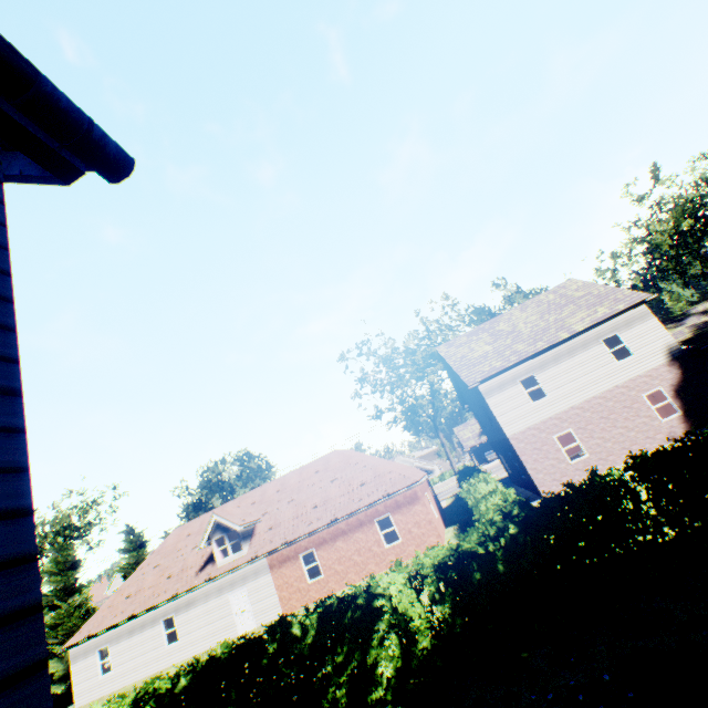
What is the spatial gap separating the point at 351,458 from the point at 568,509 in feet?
60.6

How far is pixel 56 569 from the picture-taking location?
1038 inches

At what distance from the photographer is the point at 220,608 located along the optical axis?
70.0ft

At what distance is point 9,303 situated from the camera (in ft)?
5.48

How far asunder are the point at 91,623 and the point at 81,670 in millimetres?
2442

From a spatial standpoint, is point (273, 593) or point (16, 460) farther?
point (273, 593)

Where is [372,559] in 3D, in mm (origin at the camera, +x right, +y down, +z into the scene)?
(1030, 11585, 19984)

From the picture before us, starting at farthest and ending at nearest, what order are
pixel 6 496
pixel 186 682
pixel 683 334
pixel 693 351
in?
pixel 683 334, pixel 693 351, pixel 186 682, pixel 6 496

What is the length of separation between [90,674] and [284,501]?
15.6 meters

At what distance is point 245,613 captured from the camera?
21031 millimetres

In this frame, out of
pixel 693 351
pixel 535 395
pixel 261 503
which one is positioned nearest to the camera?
pixel 693 351

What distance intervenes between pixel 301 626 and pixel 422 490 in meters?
14.6

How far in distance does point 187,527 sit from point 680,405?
33591 mm

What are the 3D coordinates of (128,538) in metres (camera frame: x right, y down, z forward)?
(-20.57, 16.83, 32.34)

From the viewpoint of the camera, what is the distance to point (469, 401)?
90.9 feet

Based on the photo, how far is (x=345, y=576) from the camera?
20094mm

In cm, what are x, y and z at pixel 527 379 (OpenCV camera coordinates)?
(1453, 218, 2972)

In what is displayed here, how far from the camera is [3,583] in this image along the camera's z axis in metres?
1.17

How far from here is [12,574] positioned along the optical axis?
121 cm

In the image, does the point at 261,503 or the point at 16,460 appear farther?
the point at 261,503

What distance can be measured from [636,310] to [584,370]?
14.8ft

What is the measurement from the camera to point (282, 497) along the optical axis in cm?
2531

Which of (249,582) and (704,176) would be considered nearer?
(249,582)
